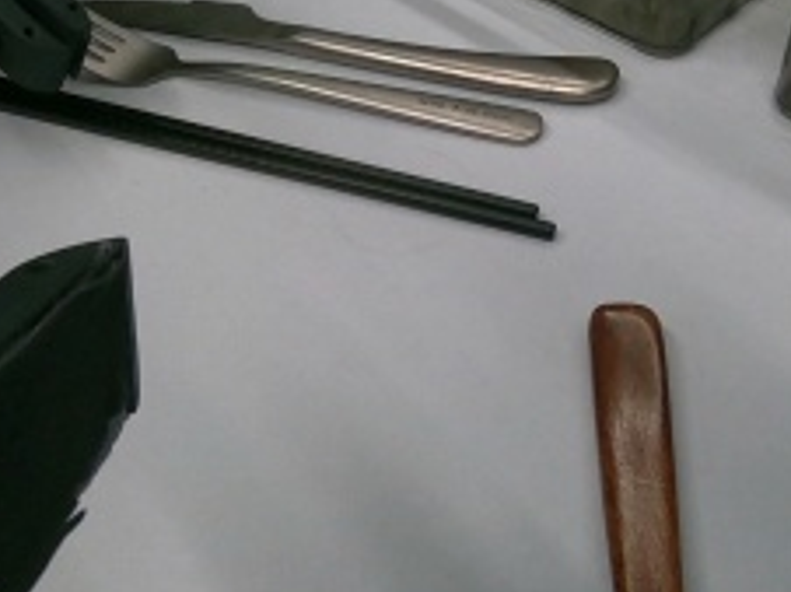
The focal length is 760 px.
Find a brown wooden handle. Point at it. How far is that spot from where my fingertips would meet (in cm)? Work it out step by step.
Where the fingertips would meet: pixel (465, 255), depth ≈ 11.2 cm
Brown wooden handle: pixel (642, 460), depth ≈ 14.9 cm
Ahead = object depth − fingertip depth = 14.9 − 11.2 = 3.7 cm
Right of the fingertips ≈ 3.8 cm
Down from the fingertips ≈ 4.2 cm
Straight-line distance = √(ahead² + right² + down²) = √(3.7² + 3.8² + 4.2²) = 6.8 cm
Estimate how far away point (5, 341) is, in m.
0.061
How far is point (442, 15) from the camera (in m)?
0.265
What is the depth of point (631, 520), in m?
0.142
